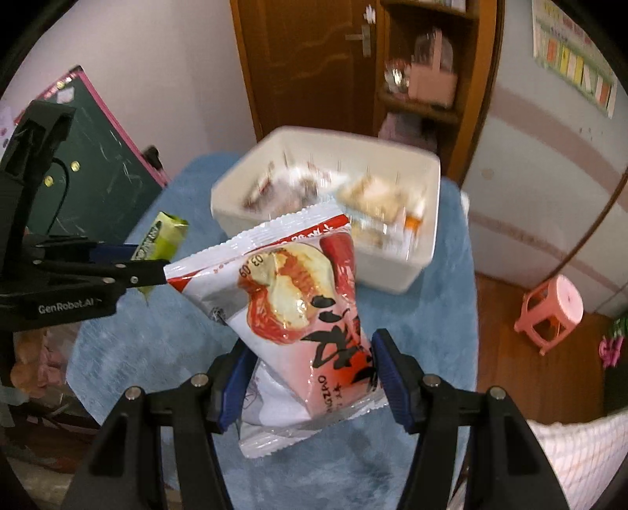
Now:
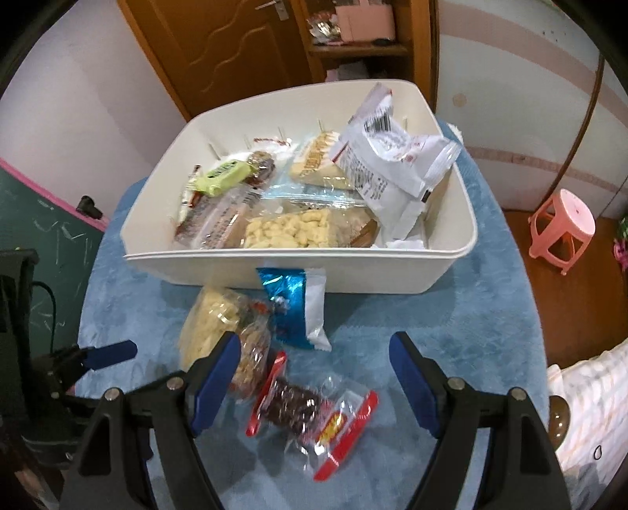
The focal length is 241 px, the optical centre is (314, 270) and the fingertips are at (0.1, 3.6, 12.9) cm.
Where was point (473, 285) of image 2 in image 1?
[433, 300]
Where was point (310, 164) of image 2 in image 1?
[354, 195]
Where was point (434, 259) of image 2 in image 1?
[404, 263]
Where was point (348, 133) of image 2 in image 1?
[382, 185]
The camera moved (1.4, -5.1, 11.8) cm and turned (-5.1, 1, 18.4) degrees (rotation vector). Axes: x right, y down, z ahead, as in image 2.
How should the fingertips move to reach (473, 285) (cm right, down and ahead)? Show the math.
In image 1: (433, 300)
Lens distortion: too large to triangulate
Estimated depth: about 18.3 cm
Right of the camera: about 14.4 cm
Down from the camera: about 1.4 cm
Offset = (right, down, depth) - fingertips = (14.4, 1.4, 18.3) - (0.1, 3.6, 12.9) = (14.3, -2.2, 5.4) cm
Between the fingers? no
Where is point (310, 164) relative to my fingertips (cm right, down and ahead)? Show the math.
In image 1: (354, 195)
Lens distortion: too large to triangulate
Estimated depth: about 23.0 cm
Right of the camera: about -0.5 cm
Down from the camera: about -10.8 cm
Offset = (right, down, depth) - fingertips = (-0.5, -10.8, 23.0) - (0.1, 3.6, 12.9) = (-0.6, -14.4, 10.1) cm
Between the fingers? no
